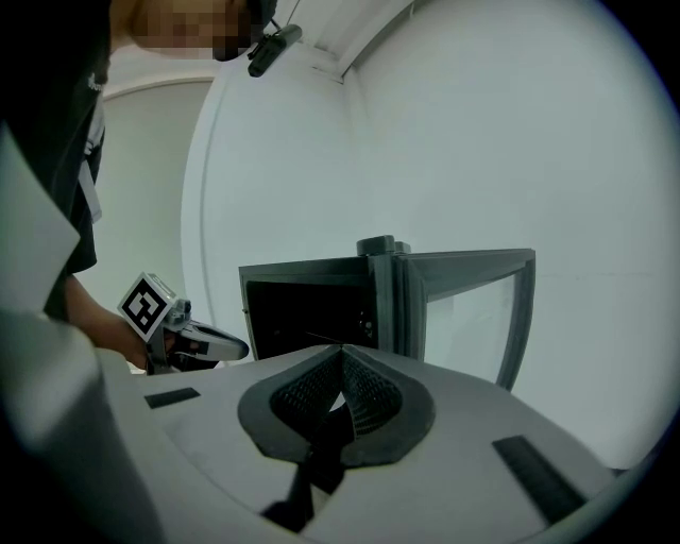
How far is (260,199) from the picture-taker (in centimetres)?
71.7

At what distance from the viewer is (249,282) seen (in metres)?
0.328

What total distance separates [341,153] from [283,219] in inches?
24.74

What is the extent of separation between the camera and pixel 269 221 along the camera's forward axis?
74.1cm

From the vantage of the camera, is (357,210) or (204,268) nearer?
(204,268)

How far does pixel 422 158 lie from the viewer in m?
0.647

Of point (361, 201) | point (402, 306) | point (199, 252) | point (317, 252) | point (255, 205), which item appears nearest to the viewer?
point (402, 306)

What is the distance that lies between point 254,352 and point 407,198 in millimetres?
904

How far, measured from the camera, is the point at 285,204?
778mm

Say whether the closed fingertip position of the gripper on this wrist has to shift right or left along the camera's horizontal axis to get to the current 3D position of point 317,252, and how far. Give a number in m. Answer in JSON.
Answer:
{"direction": "left", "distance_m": 0.123}

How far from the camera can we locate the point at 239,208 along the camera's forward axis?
0.668m

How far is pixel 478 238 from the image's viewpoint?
51.6 cm

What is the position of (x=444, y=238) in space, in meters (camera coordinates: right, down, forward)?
(0.461, -0.131, 0.637)

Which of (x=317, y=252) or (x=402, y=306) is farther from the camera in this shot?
(x=317, y=252)

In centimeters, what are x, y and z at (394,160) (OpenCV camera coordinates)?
(30.0, -59.8, 77.6)

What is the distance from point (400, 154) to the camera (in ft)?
2.425

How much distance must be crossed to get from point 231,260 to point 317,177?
0.651 m

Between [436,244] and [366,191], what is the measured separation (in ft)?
1.847

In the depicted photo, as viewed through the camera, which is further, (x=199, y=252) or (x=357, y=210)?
(x=357, y=210)

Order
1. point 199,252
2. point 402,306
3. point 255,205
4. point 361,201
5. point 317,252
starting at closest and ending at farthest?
point 402,306 → point 199,252 → point 255,205 → point 317,252 → point 361,201

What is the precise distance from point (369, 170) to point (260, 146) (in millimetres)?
663

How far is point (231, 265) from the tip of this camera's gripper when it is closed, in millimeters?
743

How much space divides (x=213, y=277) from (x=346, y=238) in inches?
29.14

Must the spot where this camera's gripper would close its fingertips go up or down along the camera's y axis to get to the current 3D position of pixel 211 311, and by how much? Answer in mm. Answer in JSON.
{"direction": "down", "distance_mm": 147}

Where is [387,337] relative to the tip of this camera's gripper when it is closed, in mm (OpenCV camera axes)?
(42, 0, 7)

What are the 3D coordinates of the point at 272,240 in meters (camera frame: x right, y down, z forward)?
(-0.337, -0.135, 0.750)

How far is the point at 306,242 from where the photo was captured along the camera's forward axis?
83.6 cm
